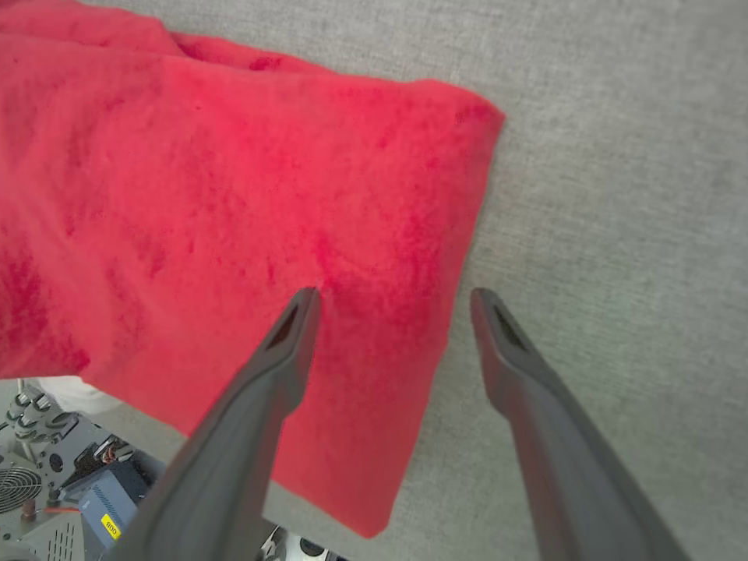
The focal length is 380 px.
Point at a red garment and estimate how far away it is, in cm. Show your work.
Position in the image: (181, 176)
Opposite edges: (116, 395), (207, 37)
Apparent span = √((207 - 116)² + (395 - 37)²) = 369 px
Real span ≈ 15.1 cm
Depth = focal length · real span / apparent span = 380 · 15.1 / 369 = 15.6 cm
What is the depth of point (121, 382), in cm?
15.9
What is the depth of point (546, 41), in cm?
12.3
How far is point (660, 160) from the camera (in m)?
0.117
